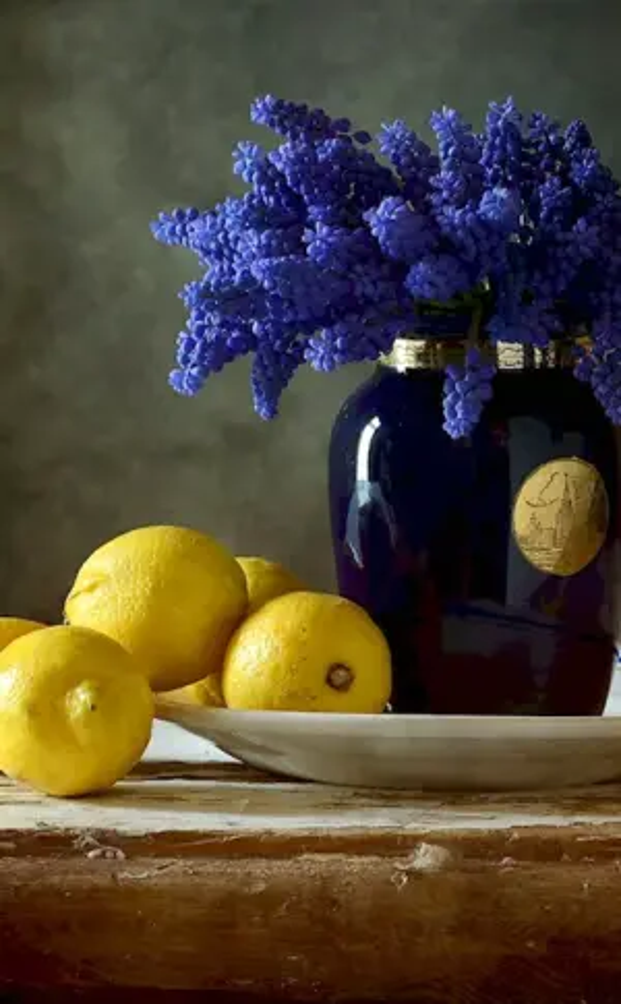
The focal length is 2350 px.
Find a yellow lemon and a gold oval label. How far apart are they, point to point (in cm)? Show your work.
Yellow lemon: at (162, 601), depth ≈ 105.5 cm
Gold oval label: at (562, 516), depth ≈ 106.7 cm
Offset in the image plane ≈ 18.5 cm
Depth offset = 106.7 − 105.5 = 1.2 cm
Straight-line distance = √(offset in the image plane² + depth offset²) = √(18.5² + 1.2²) = 18.5 cm
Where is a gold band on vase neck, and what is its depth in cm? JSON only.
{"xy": [458, 348], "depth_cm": 107.9}
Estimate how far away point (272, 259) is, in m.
1.035
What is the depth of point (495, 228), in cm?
102.0
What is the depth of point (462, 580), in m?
1.072
